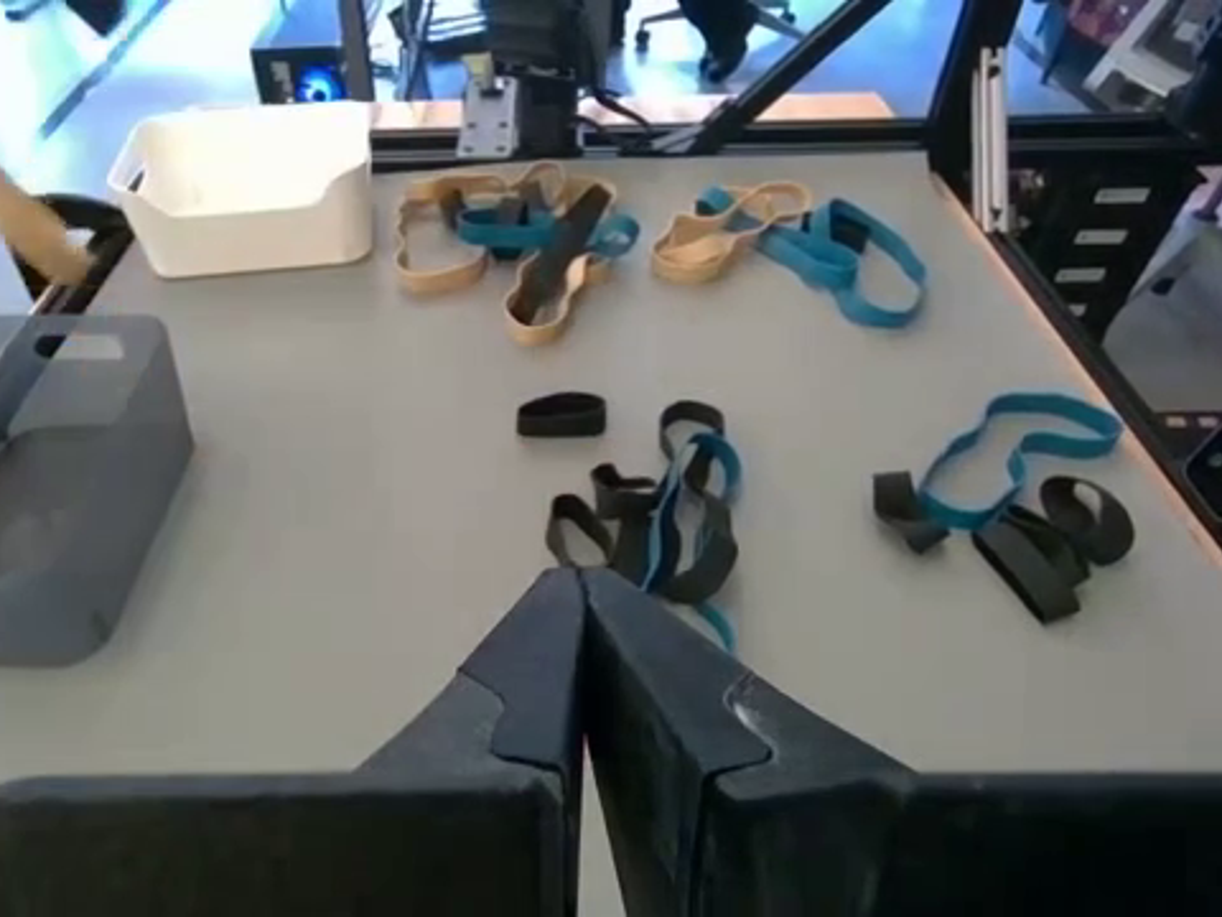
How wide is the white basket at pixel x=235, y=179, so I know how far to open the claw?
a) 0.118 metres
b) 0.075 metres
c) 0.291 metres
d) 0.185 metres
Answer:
d
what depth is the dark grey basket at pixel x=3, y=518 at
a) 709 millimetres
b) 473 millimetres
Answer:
b
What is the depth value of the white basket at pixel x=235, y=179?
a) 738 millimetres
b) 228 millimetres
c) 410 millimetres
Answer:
a
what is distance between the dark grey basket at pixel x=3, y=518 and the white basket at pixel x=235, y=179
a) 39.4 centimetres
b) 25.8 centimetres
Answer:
a
